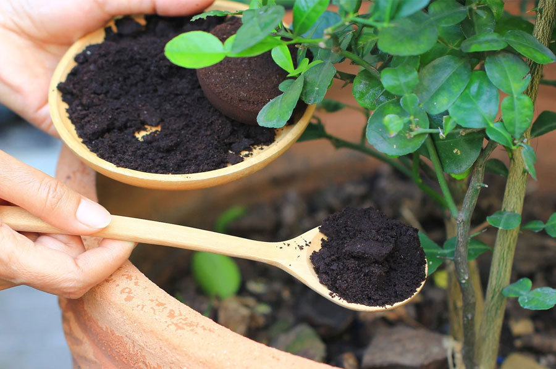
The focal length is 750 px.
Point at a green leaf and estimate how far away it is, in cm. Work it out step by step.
Location: (400, 138)
Opposite edges: (367, 129), (427, 128)
Apparent size = sqrt((427 - 367)^2 + (129 - 128)^2) = 60 px
Physical size ≈ 3.3 cm
Distance = focal length * physical size / apparent size = 750 * 3.3 / 60 = 41.2 cm
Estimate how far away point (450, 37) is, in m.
0.417
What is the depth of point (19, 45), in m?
0.583
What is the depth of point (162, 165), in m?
0.491
